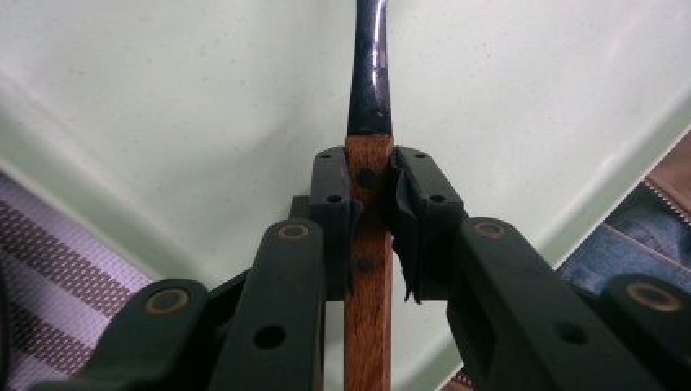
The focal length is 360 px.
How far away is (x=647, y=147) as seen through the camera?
0.185m

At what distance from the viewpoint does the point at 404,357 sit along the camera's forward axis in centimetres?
16.4

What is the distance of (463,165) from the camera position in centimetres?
15.2

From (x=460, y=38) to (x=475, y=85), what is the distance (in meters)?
0.020

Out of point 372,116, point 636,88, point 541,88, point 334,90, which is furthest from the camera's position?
point 636,88

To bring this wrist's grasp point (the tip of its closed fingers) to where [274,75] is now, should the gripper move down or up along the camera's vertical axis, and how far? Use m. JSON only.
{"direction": "up", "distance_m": 0.035}

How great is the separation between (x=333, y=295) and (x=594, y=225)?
0.513ft

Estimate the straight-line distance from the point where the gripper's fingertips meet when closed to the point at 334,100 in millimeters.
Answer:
34

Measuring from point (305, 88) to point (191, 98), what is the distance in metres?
0.036

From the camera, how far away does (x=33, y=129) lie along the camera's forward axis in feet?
0.309

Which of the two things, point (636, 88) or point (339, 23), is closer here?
point (339, 23)

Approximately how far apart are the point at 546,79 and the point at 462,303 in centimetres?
12.9

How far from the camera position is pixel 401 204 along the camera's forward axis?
0.088m

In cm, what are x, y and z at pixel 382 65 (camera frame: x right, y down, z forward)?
(1.0, -3.7, 10.0)

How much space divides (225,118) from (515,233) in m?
0.090

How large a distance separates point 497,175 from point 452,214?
3.68 inches

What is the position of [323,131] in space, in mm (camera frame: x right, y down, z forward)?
(-8, -23, 125)

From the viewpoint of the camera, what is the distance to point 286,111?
11.9cm

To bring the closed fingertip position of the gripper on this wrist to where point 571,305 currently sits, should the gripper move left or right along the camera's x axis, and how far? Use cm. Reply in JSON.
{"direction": "right", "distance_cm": 3.1}

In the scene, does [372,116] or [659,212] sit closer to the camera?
[372,116]

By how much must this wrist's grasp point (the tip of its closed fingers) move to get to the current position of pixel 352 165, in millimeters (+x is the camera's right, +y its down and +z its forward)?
(-3, -4, -9)

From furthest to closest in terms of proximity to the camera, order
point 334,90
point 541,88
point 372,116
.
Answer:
1. point 541,88
2. point 334,90
3. point 372,116

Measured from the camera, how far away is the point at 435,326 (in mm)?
166

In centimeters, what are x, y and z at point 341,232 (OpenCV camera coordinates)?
(-0.1, 0.8, 8.0)

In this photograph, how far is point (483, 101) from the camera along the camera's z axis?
0.484 feet

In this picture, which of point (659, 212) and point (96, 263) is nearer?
point (96, 263)

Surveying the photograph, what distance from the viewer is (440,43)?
0.134 m
